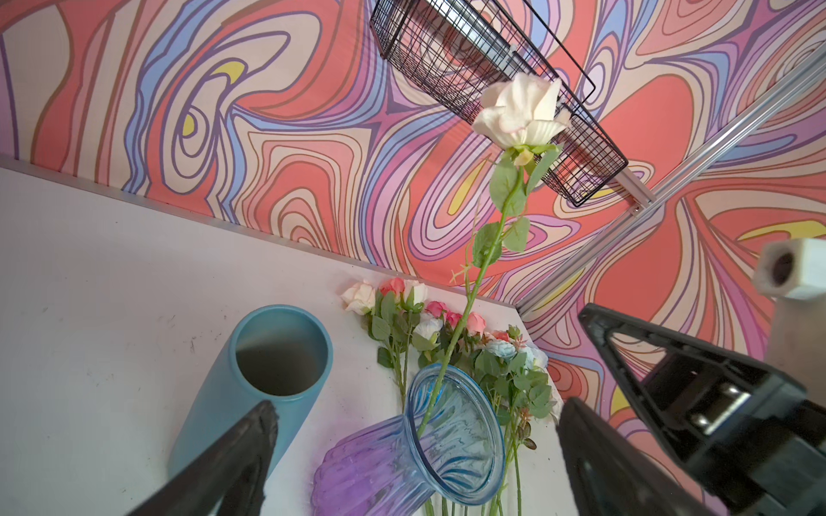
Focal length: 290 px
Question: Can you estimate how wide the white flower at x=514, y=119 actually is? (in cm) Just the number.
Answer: 6.3

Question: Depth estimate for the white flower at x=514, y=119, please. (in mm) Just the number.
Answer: 230

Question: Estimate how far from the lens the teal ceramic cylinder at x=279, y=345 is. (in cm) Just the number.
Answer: 24.2

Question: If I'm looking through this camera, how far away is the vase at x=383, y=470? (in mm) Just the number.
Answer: 261

